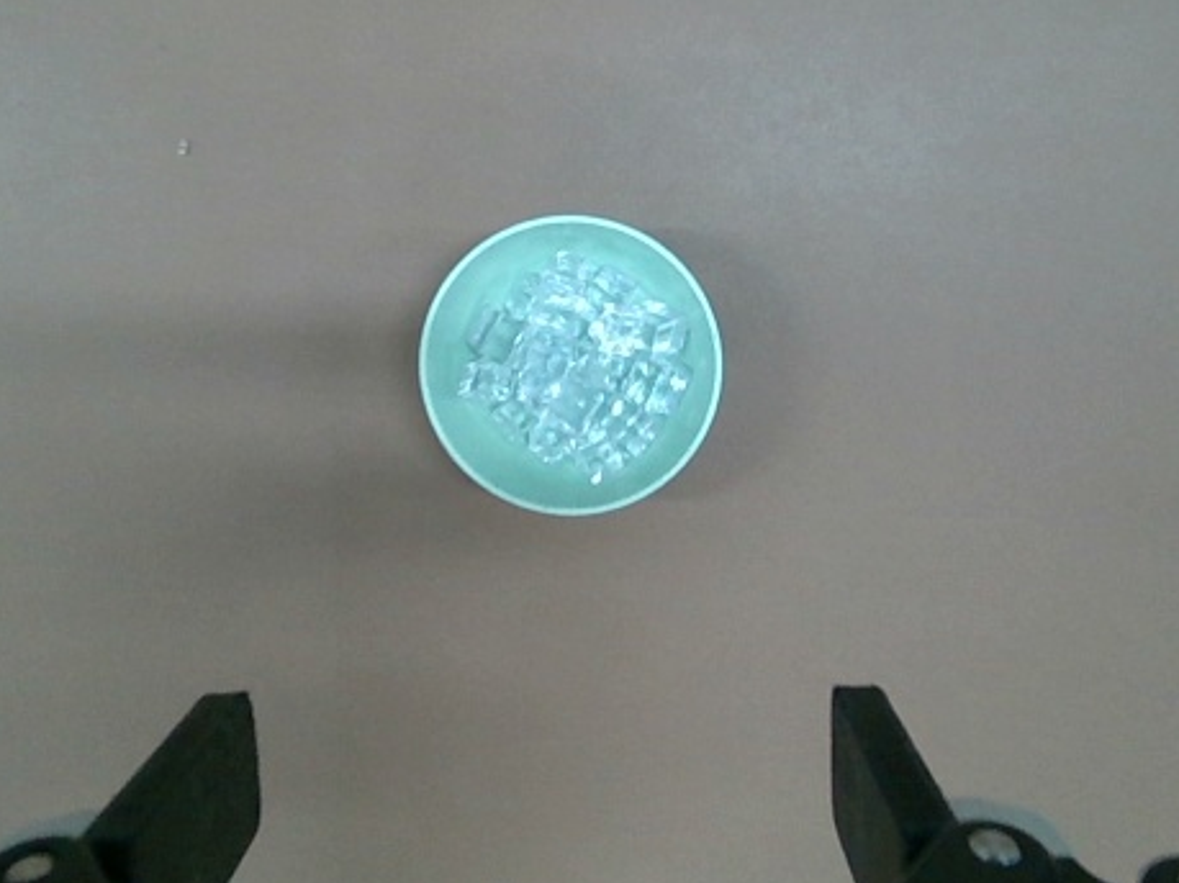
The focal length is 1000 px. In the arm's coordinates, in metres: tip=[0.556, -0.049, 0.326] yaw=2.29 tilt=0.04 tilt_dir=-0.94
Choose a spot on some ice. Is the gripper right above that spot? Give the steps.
Ice: pixel (574, 373)
Where the gripper would land: (608, 400)
Error right in the picture ≈ -0.016 m
Error up in the picture ≈ 0.014 m
Picture right, in the arm's axes = (cos(yaw), sin(yaw)) = (cos(2.29), sin(2.29)) = (-0.659, 0.752)
Picture up, in the arm's axes = (-sin(yaw), cos(yaw)) = (-0.752, -0.659)
Move = error right × picture right + error up × picture up = -0.016 × (-0.659, 0.752) + 0.014 × (-0.752, -0.659) = (0.000, -0.021) m
Target = tip + move = (0.556, -0.049) + (0.000, -0.021) = (0.556, -0.070) m
Length of the move = √(0.000² + (-0.021)²) = 0.021 m
Lined up (within 0.02 m)? 0.021 ≥ 0.02, so no
